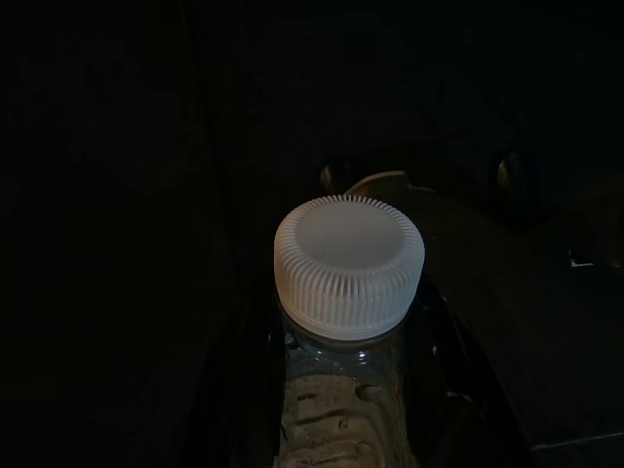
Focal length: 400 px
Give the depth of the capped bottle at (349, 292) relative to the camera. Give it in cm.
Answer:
about 7.1 cm
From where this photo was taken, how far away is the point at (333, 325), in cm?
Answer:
about 7.4 cm
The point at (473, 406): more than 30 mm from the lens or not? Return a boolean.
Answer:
true
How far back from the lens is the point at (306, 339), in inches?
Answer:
about 3.0 in
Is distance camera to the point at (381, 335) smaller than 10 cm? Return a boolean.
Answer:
true
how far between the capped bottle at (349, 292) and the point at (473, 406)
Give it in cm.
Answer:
about 2.8 cm
